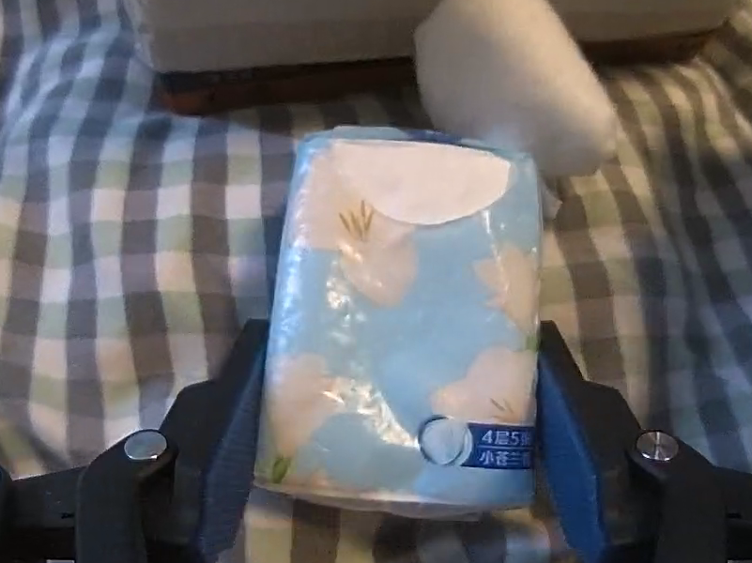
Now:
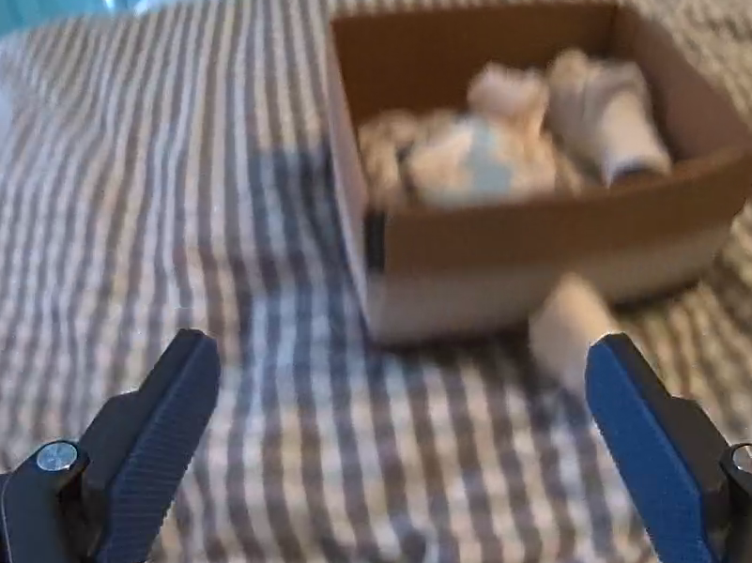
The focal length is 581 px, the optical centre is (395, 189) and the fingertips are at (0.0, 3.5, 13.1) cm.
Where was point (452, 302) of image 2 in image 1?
out of view
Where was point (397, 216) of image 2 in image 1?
out of view
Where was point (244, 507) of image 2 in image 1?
out of view
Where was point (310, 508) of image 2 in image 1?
[4, 368]
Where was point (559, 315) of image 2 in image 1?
[470, 14]
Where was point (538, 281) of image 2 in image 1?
out of view
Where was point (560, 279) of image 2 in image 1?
out of view
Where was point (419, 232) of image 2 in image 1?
out of view
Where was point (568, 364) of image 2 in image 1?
[489, 114]
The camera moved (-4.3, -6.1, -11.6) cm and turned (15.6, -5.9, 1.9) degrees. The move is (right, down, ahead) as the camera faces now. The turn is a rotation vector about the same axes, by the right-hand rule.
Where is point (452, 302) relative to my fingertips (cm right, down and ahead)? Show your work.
Same point in image 1: out of view, so can't triangulate
Depth ≈ 25.9 cm
Right of the camera = (x − centre x) × depth ÷ focal length = (452 − 395) × 25.9 ÷ 581 = 2.5 cm
Down from the camera = (y − centre y) × depth ÷ focal length = (302 − 189) × 25.9 ÷ 581 = 5.0 cm
From the fingertips = (right, down, depth) − fingertips = (2.5, 5.0, 25.9) − (0.0, 3.5, 13.1) = (2.5, 1.5, 12.8) cm
Between the fingers? no
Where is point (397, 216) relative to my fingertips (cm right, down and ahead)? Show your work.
Same point in image 1: out of view, so can't triangulate
Depth ≈ 22.0 cm
Right of the camera = (x − centre x) × depth ÷ focal length = (397 − 395) × 22.0 ÷ 581 = 0.1 cm
Down from the camera = (y − centre y) × depth ÷ focal length = (216 − 189) × 22.0 ÷ 581 = 1.0 cm
From the fingertips = (right, down, depth) − fingertips = (0.1, 1.0, 22.0) − (0.0, 3.5, 13.1) = (0.1, -2.5, 8.9) cm
Between the fingers? no
